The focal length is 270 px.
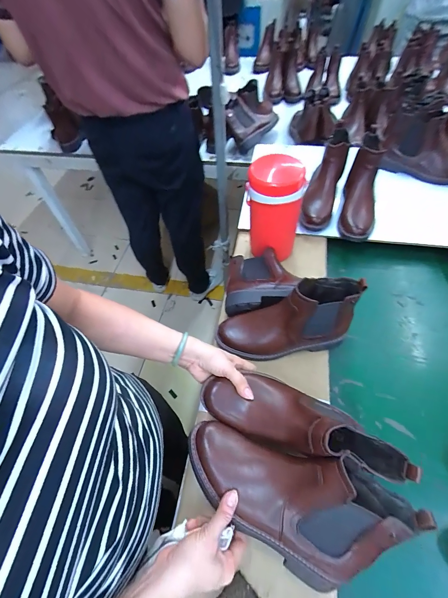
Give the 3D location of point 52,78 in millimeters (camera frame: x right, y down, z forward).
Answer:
(-462, -593, 739)

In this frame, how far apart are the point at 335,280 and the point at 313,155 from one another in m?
0.819

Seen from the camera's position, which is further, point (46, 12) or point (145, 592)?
point (46, 12)

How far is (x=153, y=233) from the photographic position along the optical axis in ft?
4.042

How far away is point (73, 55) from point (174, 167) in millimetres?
371

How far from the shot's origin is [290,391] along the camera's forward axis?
17.82 inches

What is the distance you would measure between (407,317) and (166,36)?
2.991 feet

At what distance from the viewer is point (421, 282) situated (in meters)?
0.725

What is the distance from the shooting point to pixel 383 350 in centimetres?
61.4

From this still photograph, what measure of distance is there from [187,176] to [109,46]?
387mm

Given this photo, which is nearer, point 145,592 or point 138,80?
point 145,592

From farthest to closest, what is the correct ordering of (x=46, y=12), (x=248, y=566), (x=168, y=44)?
1. (x=168, y=44)
2. (x=46, y=12)
3. (x=248, y=566)

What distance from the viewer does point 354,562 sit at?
1.095 feet

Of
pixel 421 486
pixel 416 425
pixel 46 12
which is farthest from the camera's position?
pixel 46 12

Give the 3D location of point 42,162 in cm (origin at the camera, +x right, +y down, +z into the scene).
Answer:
(-80.4, -60.6, 121.7)

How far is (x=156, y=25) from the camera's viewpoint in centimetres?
65.6

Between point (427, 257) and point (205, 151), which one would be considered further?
point (205, 151)

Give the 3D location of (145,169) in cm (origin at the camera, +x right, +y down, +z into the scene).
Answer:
(-27.8, -45.8, 97.3)

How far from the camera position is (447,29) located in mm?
1714

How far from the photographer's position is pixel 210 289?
1600 mm

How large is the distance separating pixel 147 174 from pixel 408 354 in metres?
0.963

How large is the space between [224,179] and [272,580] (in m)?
1.179

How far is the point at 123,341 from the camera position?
1.413 feet
